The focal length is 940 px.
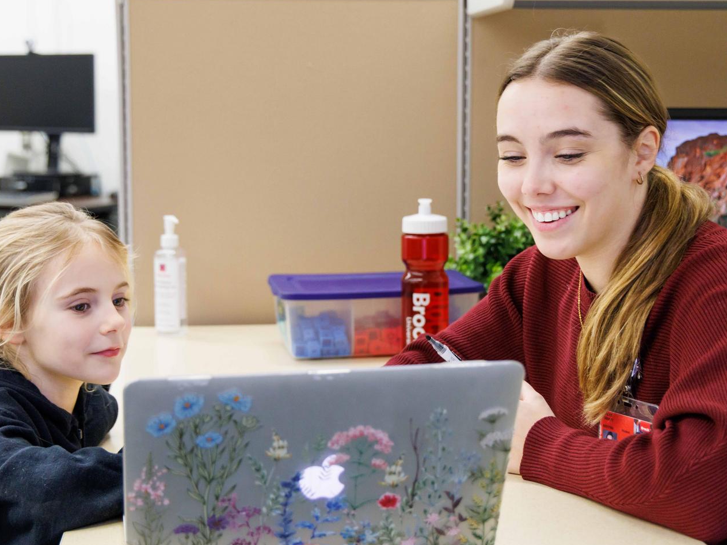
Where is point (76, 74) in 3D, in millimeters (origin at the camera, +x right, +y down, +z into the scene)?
(-1271, -876, 4160)

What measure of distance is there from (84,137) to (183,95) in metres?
3.25

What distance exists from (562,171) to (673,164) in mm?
723

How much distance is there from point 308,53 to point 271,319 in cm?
50

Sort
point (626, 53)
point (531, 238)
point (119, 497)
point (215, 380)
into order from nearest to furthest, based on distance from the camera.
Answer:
point (215, 380) → point (119, 497) → point (626, 53) → point (531, 238)

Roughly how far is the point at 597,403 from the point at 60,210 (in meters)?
0.68

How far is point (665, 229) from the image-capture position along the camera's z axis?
1.03m

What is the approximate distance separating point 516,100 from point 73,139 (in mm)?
4079

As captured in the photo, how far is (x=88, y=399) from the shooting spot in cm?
114

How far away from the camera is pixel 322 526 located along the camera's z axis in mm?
720

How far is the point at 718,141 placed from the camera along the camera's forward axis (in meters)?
1.66

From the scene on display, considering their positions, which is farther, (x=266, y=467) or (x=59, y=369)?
(x=59, y=369)

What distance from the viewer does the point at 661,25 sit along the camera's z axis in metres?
1.74

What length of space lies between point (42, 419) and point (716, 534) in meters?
0.68

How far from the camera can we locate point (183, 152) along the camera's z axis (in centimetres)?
172

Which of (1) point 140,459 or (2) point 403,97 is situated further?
(2) point 403,97

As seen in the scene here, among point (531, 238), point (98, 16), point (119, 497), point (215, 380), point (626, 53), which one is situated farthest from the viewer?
point (98, 16)

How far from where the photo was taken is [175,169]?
1.72m

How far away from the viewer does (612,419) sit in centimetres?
105

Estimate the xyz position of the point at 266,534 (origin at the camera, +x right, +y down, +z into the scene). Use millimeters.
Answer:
(-73, 197, 713)

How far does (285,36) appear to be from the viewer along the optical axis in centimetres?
171

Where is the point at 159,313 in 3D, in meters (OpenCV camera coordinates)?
(-0.36, 0.07, 1.67)

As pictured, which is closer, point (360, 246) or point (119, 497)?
point (119, 497)
